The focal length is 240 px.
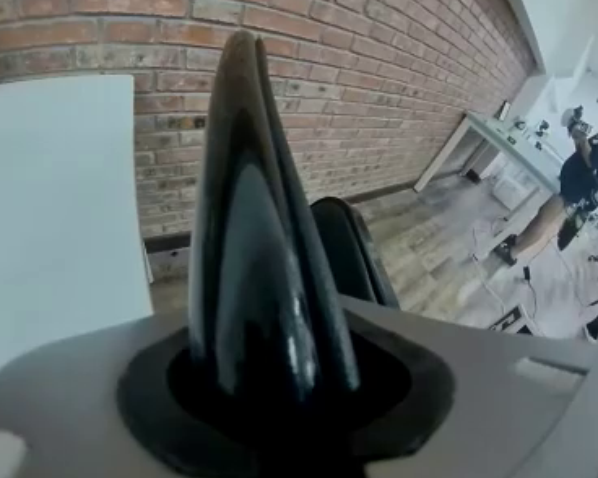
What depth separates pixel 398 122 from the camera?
1056mm

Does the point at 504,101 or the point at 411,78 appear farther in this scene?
the point at 504,101

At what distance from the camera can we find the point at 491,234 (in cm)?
191.0

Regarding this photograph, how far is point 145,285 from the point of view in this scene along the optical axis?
8.05 inches

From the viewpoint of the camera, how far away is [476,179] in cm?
242.2

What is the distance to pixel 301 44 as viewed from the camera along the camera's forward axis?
0.515 metres

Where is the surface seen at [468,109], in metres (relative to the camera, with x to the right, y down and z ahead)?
(1.210, -0.830, 1.355)

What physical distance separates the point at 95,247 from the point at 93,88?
1.208 feet

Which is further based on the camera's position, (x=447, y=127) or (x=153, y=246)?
(x=447, y=127)

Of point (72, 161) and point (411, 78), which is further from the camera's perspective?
point (411, 78)

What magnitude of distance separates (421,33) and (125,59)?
968mm

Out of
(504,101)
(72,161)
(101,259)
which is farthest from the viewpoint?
(504,101)

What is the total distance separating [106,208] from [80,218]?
30 millimetres

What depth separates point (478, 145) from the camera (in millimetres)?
2164

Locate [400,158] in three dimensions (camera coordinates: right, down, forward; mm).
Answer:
(632, -471, 1388)

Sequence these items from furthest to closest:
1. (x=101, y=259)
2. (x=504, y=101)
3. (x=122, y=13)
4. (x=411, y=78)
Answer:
1. (x=504, y=101)
2. (x=411, y=78)
3. (x=122, y=13)
4. (x=101, y=259)

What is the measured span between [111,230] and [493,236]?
8.364 ft

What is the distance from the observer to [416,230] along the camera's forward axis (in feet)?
5.252

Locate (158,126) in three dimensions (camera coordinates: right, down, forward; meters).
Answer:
(-0.365, -0.275, 0.524)

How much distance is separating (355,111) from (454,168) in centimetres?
199.9

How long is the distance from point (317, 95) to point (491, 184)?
300.3cm

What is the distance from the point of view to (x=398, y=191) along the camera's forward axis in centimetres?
180.5

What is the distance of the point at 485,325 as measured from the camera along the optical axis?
1307mm
